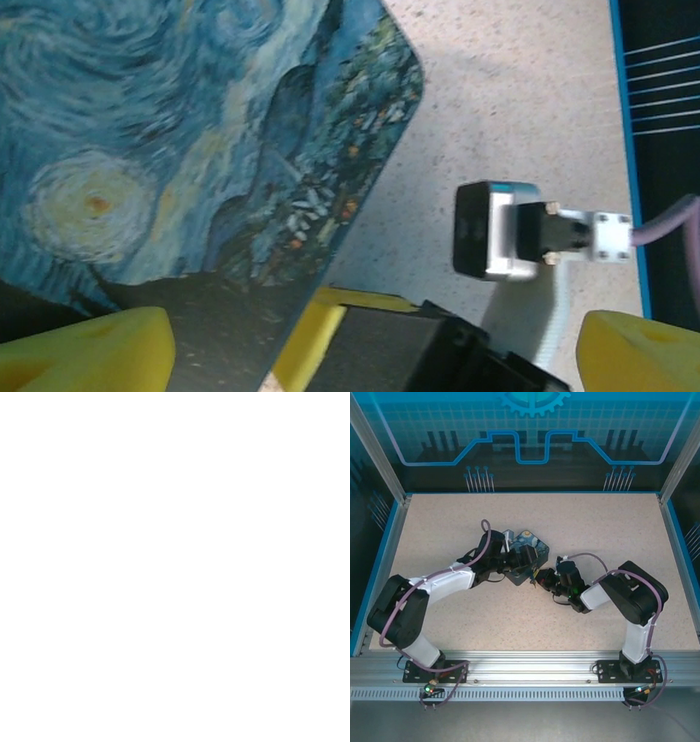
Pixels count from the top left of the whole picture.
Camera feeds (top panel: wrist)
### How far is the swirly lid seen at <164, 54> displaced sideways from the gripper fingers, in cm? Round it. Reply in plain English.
5 cm left, approximately.

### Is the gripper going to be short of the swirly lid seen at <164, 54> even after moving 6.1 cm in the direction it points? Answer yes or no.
no

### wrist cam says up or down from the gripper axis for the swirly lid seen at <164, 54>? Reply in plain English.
Up, in its own frame.

